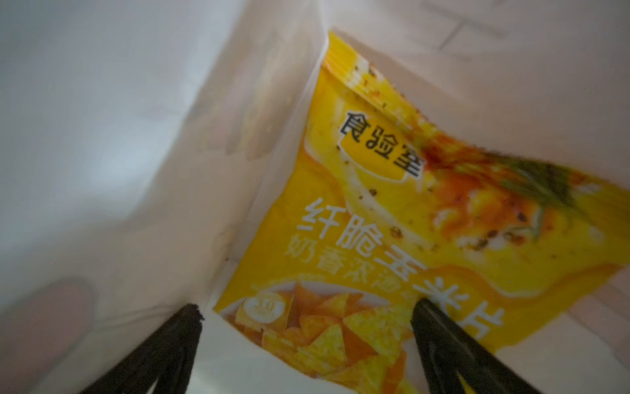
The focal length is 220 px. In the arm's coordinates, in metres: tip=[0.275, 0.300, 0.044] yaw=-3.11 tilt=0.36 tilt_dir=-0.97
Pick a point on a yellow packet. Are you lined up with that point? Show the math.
Yellow packet: pixel (405, 215)
Going straight down, the gripper lands at: (309, 291)
Error right in the image ≈ 0.040 m
Error up in the image ≈ 0.040 m
Image right, in the arm's axes = (cos(yaw), sin(yaw)) = (cos(-3.11), sin(-3.11)) = (-1.000, -0.032)
Image up, in the arm's axes = (-sin(yaw), cos(yaw)) = (0.032, -1.000)
Move = error right · image right + error up · image up = 0.040 · (-1.000, -0.032) + 0.040 · (0.032, -1.000) = (-0.039, -0.041) m
Target = tip + move = (0.275, 0.300) + (-0.039, -0.041) = (0.236, 0.259) m
Length of the move = √((-0.039)² + (-0.041)²) = 0.057 m
Lined up (within 0.02 m)? 0.057 ≥ 0.02, so no
